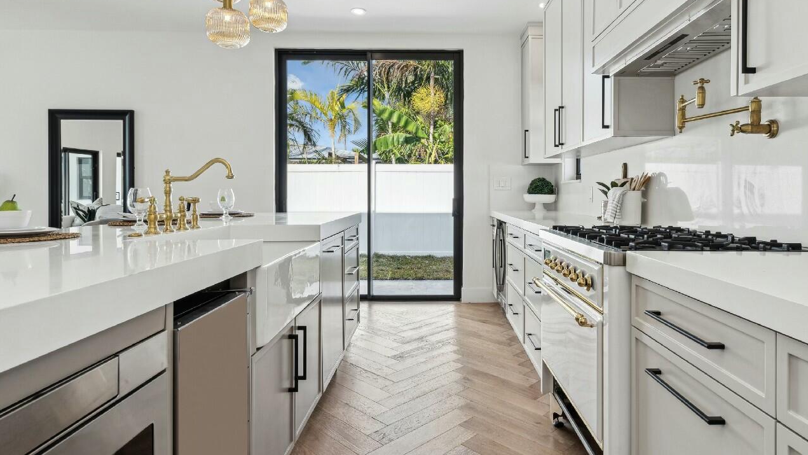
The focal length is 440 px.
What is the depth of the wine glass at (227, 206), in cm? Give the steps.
Edge pixels: (226, 188), (226, 224)
True size ~ 21.8 cm
Size in pixels = 224 - 188 = 36 px
Distance = focal length * true size / size in pixels = 440 * 21.8 / 36 = 266.4 cm
